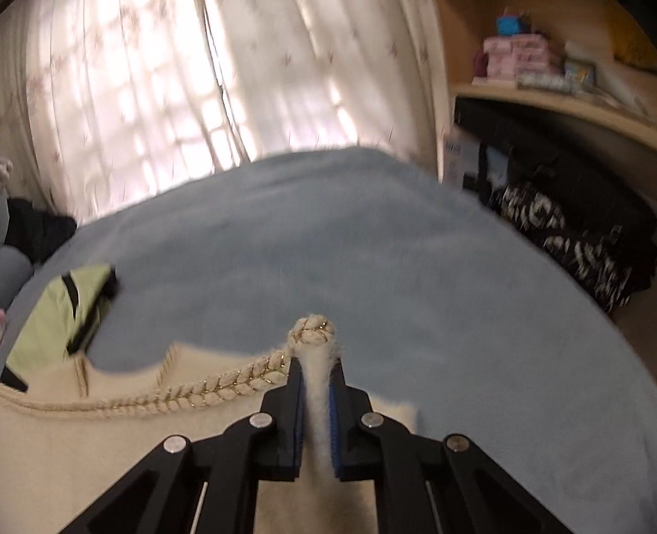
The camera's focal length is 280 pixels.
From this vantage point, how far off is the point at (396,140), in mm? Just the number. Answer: 1011
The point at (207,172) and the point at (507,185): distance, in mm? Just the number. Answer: 1150
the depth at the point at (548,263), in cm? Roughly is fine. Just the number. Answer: 34
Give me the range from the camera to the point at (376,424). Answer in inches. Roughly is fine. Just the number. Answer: 3
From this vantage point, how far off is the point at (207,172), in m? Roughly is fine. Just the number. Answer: 1.09
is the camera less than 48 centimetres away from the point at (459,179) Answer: no
